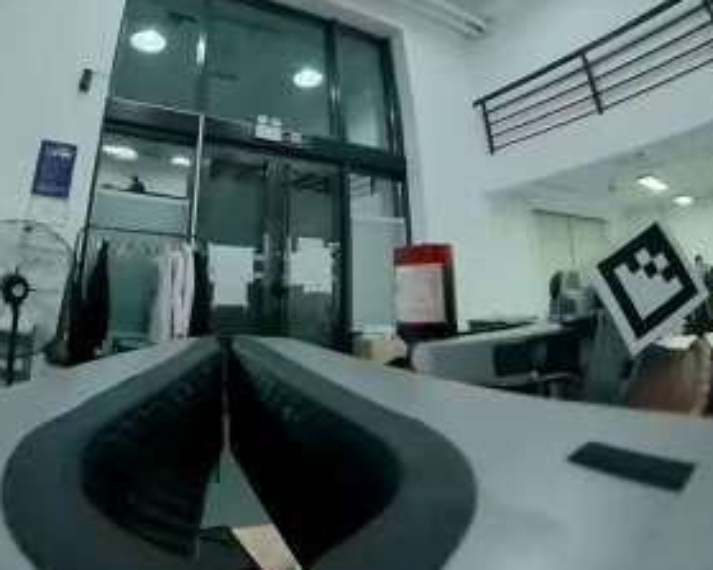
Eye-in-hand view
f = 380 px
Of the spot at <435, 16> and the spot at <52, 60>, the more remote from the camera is the spot at <435, 16>.
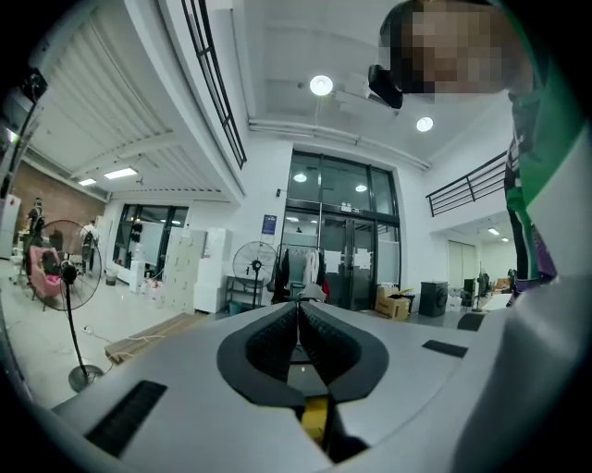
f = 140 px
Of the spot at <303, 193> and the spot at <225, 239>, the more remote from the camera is the spot at <303, 193>.
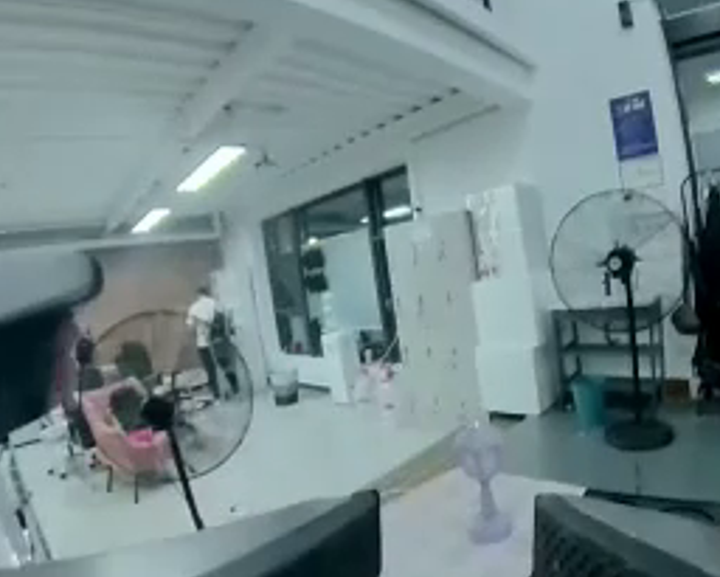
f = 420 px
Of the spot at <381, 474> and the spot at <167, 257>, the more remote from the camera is the spot at <167, 257>.
